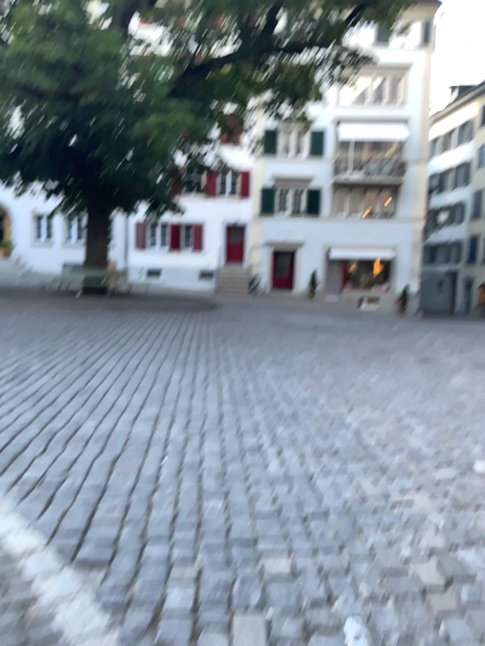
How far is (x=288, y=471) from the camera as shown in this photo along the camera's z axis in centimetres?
338

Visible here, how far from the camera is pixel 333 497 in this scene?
3.05 meters

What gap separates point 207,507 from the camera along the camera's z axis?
2869 millimetres

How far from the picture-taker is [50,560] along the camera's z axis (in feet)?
7.62

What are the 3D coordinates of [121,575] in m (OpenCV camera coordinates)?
(-0.49, 1.07, 2.22)

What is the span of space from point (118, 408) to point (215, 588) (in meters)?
2.53

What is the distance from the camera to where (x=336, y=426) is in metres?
4.34

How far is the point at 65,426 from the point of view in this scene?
403 centimetres

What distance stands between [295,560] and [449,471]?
153 cm

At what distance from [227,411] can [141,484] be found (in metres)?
1.57

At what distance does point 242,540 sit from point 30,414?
2.44m

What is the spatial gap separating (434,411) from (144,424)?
8.34 feet

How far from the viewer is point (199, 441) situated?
3.85 metres

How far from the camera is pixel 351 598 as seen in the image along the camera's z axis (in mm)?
2137

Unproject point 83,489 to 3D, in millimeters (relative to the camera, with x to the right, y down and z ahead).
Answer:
(-883, 971, 3020)

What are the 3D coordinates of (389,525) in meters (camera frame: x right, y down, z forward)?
(0.75, 1.07, 2.76)

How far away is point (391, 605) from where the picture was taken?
210 centimetres
